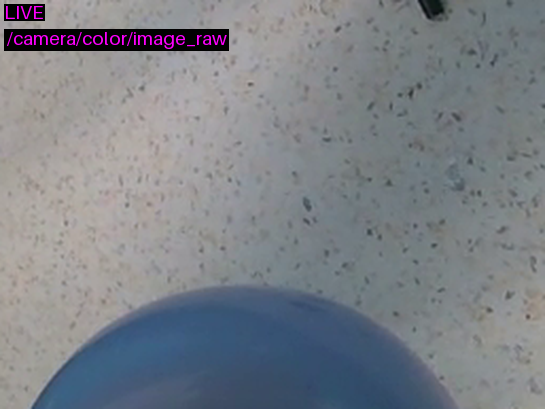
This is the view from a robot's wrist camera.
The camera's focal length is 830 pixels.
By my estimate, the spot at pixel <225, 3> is 333 millimetres from the camera.
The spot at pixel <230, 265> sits 350 millimetres from the camera.
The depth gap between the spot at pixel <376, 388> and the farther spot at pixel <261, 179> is 253 millimetres.
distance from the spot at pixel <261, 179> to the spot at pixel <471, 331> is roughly 102 millimetres
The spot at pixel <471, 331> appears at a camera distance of 277 millimetres.
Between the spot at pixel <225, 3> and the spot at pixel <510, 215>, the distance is 144 millimetres.
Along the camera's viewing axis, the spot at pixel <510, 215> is 263 millimetres out.
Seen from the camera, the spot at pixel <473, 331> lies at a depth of 277 millimetres.
